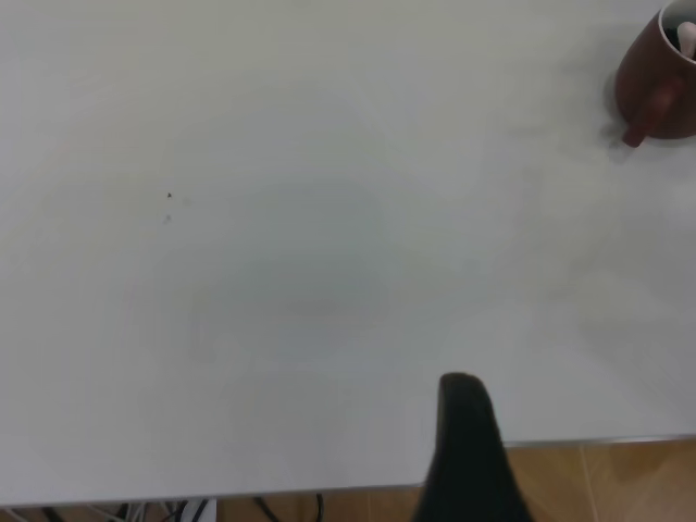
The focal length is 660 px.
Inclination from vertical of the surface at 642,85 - 0 deg
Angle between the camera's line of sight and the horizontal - 64 deg
